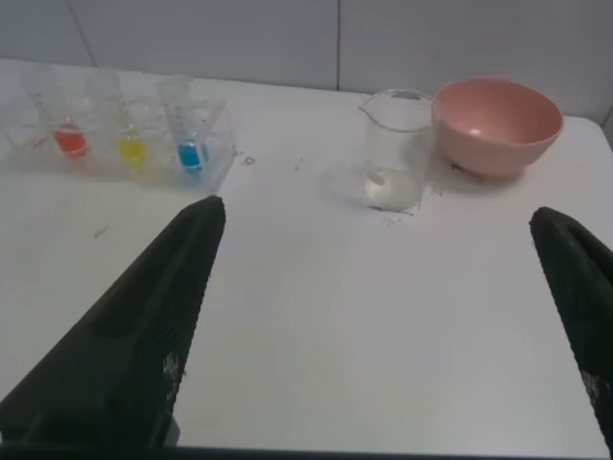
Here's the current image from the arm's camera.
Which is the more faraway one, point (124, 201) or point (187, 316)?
Point (124, 201).
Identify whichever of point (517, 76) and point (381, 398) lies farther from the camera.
Point (517, 76).
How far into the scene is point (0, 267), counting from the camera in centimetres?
42.8 centimeters.
